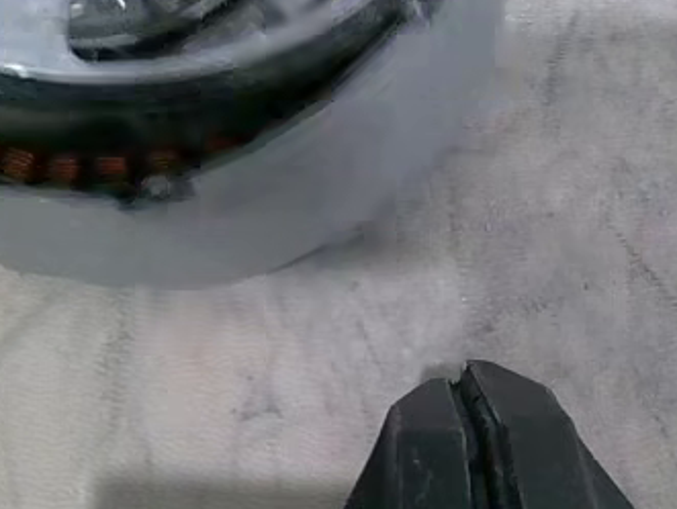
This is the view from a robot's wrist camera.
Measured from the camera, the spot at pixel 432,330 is 10.9 cm away.
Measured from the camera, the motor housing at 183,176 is 8.8 cm away.
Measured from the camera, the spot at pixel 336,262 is 11.6 cm away.
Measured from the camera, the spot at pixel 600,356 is 10.4 cm away.
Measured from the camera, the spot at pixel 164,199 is 9.1 cm away.
